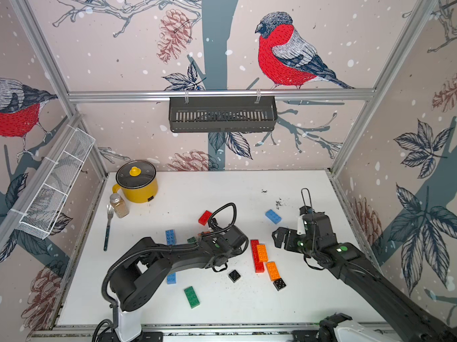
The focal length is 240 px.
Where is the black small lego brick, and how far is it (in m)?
(234, 275), 0.870 m
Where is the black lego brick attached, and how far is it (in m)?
(279, 284), 0.851 m
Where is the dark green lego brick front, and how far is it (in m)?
(193, 300), 0.822 m
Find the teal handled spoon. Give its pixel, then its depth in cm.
(110, 210), 107.5 cm
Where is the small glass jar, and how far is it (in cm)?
(120, 208), 101.6 cm
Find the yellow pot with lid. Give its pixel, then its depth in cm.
(136, 184), 101.7 cm
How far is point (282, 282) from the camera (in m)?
0.860
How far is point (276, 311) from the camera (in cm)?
81.2
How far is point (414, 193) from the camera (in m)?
0.754
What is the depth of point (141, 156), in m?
1.210
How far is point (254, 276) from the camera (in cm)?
88.8
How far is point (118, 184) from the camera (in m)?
1.027
